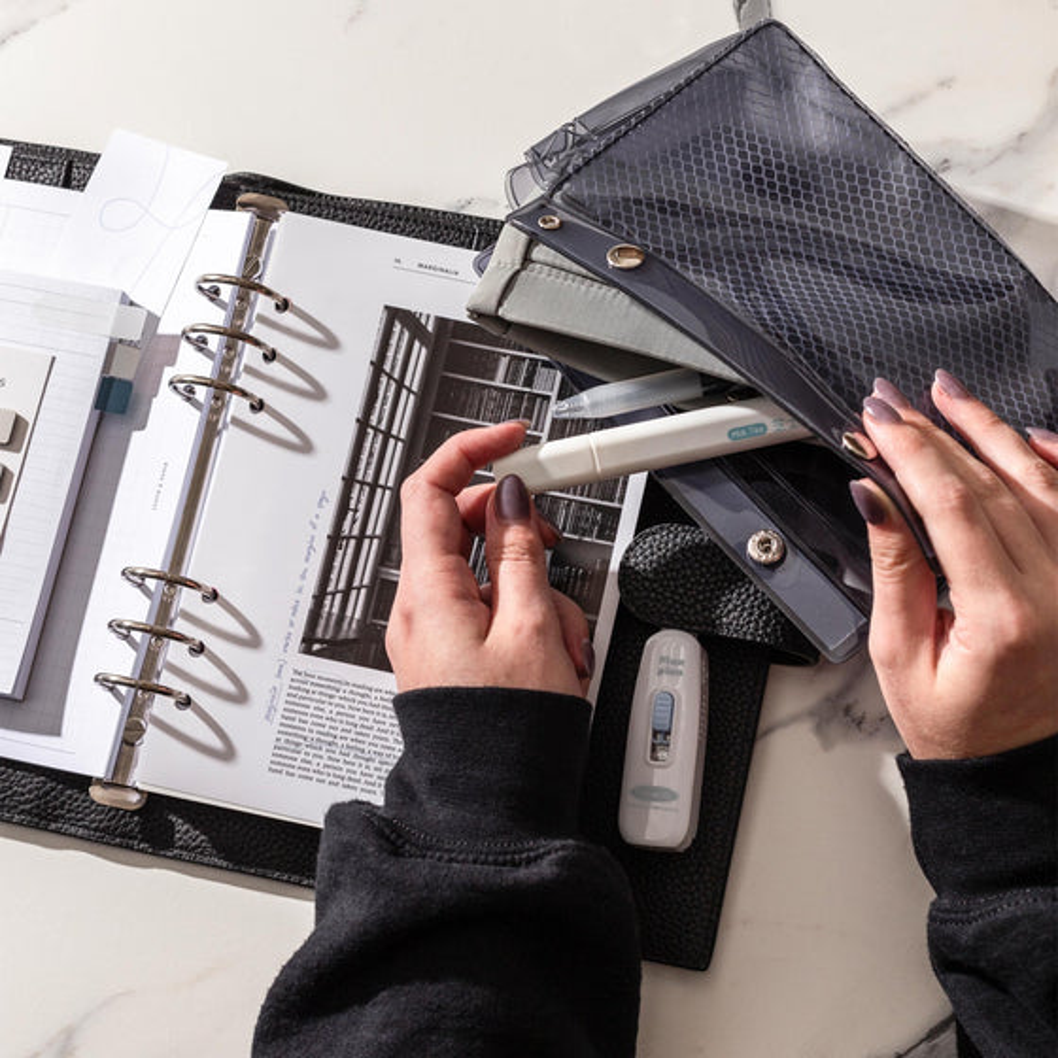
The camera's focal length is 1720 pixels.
1. Distance of the printed book page at (337, 520) from the lens? I need it in centimetres. Roughly is fine. Format: JSON
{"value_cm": 63}
2. Tell me if the ribbed cuff at (490, 762) would slide into a 3.3 cm opening without touching the sides. Format: JSON
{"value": false}
3. With the gripper opened to 3 cm, will the stationery item in pouch at (652, 446) fit between the fingers? Format: JSON
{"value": true}
4. Tell me how far into the scene the stationery item in pouch at (652, 446) sits, measured from the camera. I need it in centimetres. Roughly is fine. Format: JSON
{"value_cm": 58}
